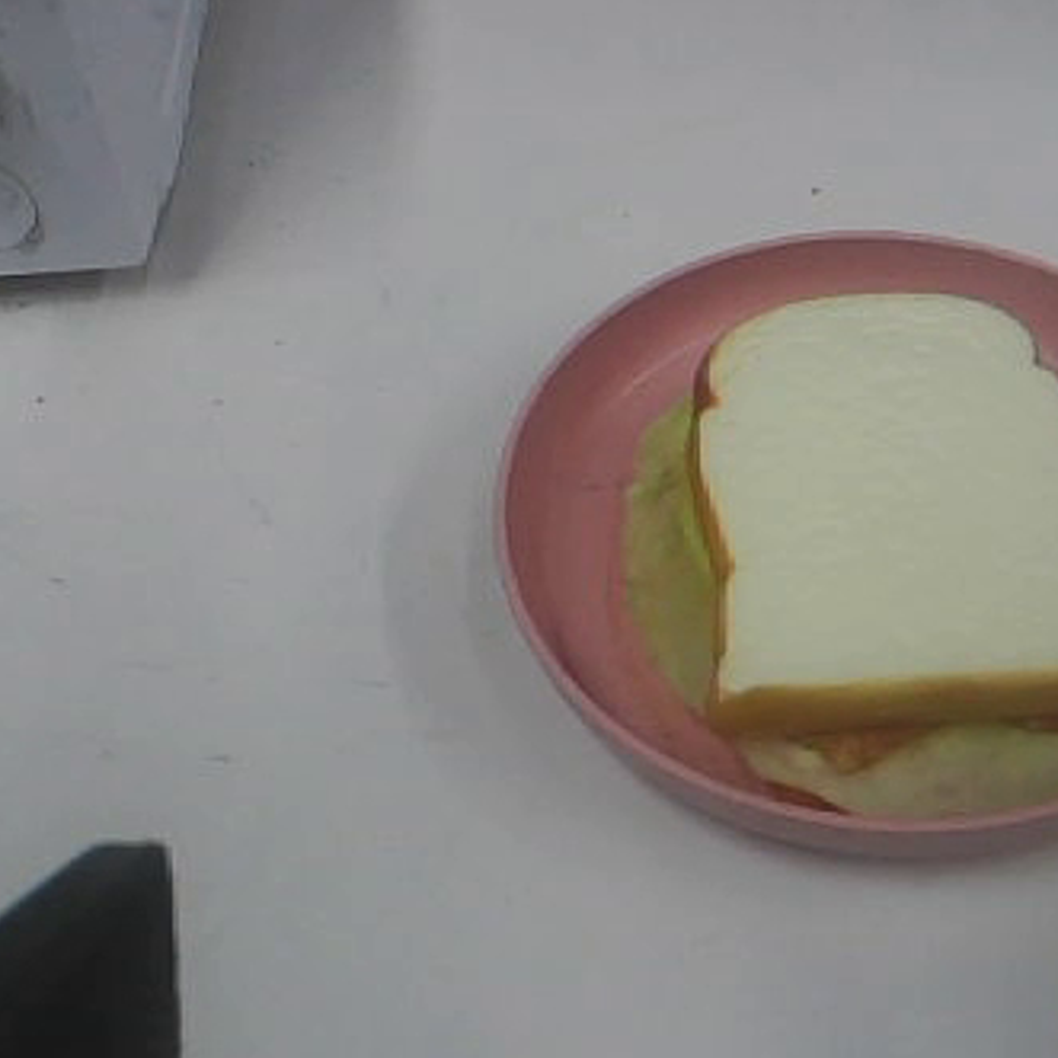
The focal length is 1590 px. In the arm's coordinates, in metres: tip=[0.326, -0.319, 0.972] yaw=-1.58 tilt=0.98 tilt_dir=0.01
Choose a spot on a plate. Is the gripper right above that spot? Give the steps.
Plate: at (573, 445)
Going straight down, the gripper lands: below the picture
Gap right in the picture ≈ -0.015 m
Gap up in the picture ≈ 0.245 m
Picture right, in the arm's axes = (cos(yaw), sin(yaw)) = (cos(-1.58), sin(-1.58)) = (-0.009, -1.000)
Picture up, in the arm's axes = (-sin(yaw), cos(yaw)) = (1.000, -0.009)
Move = gap right × picture right + gap up × picture up = -0.015 × (-0.009, -1.000) + 0.245 × (1.000, -0.009) = (0.245, 0.013) m
Goal = tip + move = (0.326, -0.319) + (0.245, 0.013) = (0.571, -0.306) m
Length of the move = √(0.245² + 0.013²) = 0.245 m
Lined up (within 0.02 m)? 0.245 ≥ 0.02, so no
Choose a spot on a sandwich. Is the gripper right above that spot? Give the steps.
Sandwich: at (890, 490)
Going straight down, the gripper lands: below the picture
Gap right in the picture ≈ 0.065 m
Gap up in the picture ≈ 0.196 m
Picture right, in the arm's axes = (cos(yaw), sin(yaw)) = (cos(-1.58), sin(-1.58)) = (-0.009, -1.000)
Picture up, in the arm's axes = (-sin(yaw), cos(yaw)) = (1.000, -0.009)
Move = gap right × picture right + gap up × picture up = 0.065 × (-0.009, -1.000) + 0.196 × (1.000, -0.009) = (0.195, -0.067) m
Goal = tip + move = (0.326, -0.319) + (0.195, -0.067) = (0.521, -0.386) m
Length of the move = √(0.195² + (-0.067)²) = 0.206 m
Lined up (within 0.02 m)? 0.206 ≥ 0.02, so no
